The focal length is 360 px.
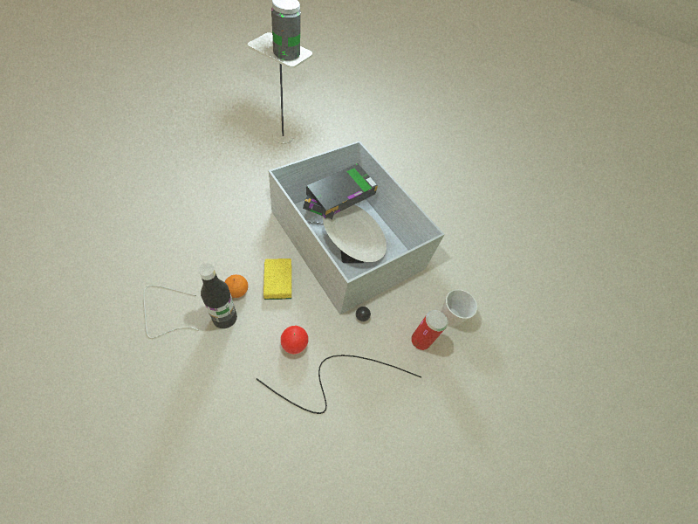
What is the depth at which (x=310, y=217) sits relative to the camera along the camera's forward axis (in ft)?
3.686

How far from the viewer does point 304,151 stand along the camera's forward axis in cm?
128.8

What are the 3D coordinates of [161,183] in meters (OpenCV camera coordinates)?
(-0.583, -0.243, 1.126)

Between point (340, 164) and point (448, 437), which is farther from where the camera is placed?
point (340, 164)

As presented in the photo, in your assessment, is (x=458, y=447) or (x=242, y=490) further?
(x=458, y=447)

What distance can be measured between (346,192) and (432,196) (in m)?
0.382

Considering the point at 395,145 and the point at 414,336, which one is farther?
the point at 395,145

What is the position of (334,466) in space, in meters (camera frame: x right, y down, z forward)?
(-0.030, 0.433, 0.764)

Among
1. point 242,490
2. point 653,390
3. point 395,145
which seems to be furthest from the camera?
point 395,145

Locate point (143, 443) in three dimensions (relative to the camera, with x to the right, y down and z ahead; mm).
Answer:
(-424, 373, 745)

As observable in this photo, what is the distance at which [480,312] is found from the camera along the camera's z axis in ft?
3.332

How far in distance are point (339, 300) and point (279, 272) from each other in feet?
0.617

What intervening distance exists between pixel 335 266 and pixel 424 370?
34.7 centimetres

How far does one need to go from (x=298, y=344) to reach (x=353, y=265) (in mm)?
300

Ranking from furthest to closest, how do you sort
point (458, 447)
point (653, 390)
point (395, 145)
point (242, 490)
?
point (395, 145)
point (653, 390)
point (458, 447)
point (242, 490)

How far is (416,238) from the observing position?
1038 millimetres

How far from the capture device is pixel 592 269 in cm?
115.4

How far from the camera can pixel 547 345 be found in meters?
0.985

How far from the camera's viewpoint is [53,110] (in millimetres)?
1244

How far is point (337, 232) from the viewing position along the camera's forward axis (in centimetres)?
101.5

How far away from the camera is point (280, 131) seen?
1.319 m

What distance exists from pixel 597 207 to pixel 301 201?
1071mm

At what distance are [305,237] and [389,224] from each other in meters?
0.311
